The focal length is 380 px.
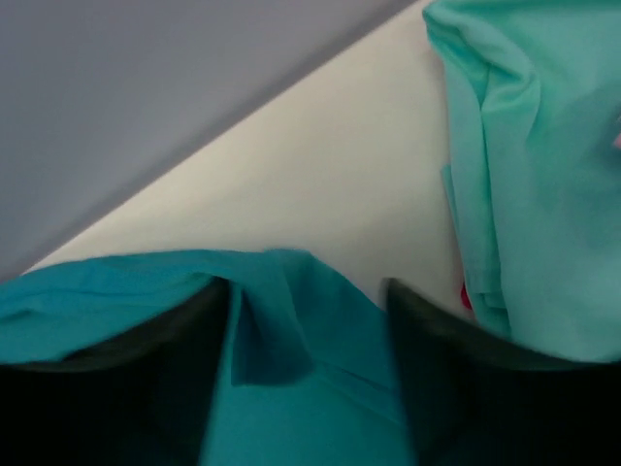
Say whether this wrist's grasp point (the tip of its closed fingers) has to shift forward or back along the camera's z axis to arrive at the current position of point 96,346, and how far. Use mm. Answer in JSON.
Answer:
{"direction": "back", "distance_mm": 67}

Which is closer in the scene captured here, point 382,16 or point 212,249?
point 212,249

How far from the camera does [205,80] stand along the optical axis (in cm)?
21.4

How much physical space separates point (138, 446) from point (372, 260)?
166 mm

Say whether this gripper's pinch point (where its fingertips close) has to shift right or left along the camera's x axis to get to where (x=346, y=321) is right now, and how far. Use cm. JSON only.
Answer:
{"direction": "right", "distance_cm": 2.3}

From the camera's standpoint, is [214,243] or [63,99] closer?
[63,99]

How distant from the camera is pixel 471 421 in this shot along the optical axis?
0.07 m

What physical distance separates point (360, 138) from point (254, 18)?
9.0 centimetres

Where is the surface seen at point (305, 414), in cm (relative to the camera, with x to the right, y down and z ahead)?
(-0.2, 9.4, 19.6)

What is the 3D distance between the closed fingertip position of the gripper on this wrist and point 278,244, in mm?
82

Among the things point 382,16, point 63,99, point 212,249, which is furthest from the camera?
point 382,16

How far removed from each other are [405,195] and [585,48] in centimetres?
10.8

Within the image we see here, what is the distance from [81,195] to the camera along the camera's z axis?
0.759ft

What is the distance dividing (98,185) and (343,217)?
152mm

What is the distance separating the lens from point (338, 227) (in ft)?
0.75

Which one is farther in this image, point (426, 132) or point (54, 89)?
point (426, 132)

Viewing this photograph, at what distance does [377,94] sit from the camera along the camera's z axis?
0.24 m

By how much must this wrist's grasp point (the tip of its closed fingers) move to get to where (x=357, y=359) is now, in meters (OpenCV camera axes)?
(0.028, 0.048, 0.048)

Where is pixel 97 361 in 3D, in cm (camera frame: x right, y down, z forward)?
(-3.8, 2.3, 6.8)

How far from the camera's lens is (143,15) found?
0.16m

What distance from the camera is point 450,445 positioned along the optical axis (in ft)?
0.26

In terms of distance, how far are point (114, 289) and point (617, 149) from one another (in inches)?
10.29

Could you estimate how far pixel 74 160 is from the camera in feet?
0.67

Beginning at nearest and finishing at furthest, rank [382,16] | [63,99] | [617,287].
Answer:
[617,287] → [63,99] → [382,16]

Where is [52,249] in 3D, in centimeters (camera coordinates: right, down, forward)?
(-16.6, 1.2, 24.5)

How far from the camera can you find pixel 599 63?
0.561 feet

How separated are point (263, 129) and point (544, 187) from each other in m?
0.16
